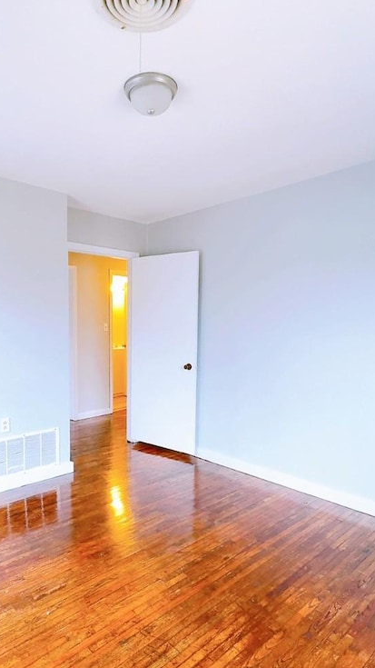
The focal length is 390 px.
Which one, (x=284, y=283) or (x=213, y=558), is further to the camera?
(x=284, y=283)

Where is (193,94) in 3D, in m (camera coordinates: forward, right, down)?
(1.94, 0.02, -1.12)

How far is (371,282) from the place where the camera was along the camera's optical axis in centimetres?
286

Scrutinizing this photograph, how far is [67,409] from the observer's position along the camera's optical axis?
3.39m

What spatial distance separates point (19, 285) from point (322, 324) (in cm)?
235

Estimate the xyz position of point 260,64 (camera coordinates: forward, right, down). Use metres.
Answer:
(1.76, 0.29, -1.11)

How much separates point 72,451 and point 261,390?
6.74 feet

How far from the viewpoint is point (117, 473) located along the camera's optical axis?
3.42 metres

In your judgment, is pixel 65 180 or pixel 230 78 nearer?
pixel 230 78

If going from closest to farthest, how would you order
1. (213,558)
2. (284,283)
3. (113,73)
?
(113,73)
(213,558)
(284,283)

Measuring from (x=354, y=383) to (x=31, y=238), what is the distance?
267 cm

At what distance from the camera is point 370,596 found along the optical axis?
198cm

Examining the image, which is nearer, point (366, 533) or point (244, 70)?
point (244, 70)

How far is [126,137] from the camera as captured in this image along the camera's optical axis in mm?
2360

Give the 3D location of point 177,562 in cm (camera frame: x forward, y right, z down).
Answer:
(215, -6, 129)

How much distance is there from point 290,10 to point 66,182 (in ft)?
6.64

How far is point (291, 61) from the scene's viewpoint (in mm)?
1749

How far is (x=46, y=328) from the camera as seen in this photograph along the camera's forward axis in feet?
10.5

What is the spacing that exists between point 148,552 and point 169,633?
2.05 ft

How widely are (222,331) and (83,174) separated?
70.1 inches

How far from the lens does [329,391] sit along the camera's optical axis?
3.06 metres

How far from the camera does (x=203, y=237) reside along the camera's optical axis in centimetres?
389

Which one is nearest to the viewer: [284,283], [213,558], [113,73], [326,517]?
[113,73]
